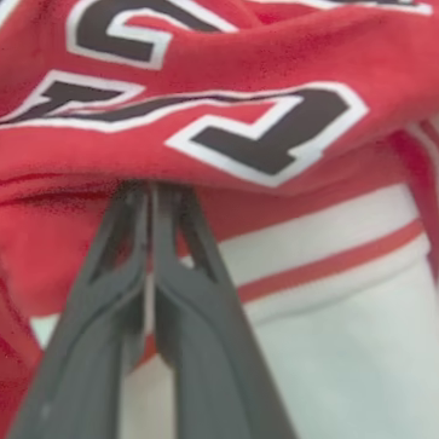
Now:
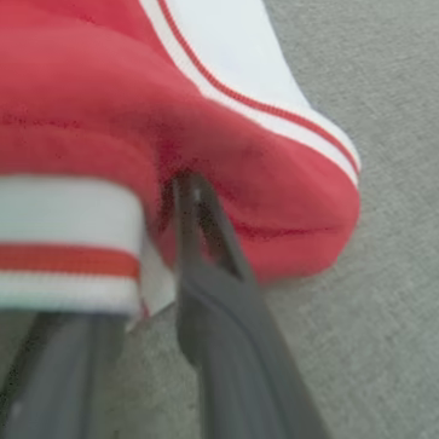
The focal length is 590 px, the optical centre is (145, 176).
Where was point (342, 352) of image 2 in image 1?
out of view
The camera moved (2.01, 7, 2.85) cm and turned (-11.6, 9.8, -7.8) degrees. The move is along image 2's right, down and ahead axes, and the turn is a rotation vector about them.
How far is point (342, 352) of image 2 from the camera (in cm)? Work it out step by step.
In image 1: out of view, so can't triangulate
Depth by eye: about 14.0 cm
